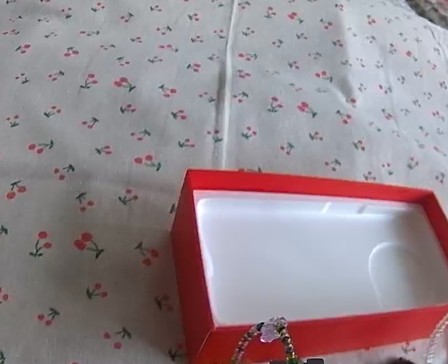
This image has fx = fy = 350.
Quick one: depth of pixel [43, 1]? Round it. Looks like 38 centimetres.
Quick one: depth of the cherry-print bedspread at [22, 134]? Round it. Looks like 28 centimetres.
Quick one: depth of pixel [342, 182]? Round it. Looks like 25 centimetres.
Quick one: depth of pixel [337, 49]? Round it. Looks like 43 centimetres.
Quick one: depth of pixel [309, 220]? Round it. Looks like 25 centimetres.
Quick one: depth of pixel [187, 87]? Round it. Looks like 35 centimetres.
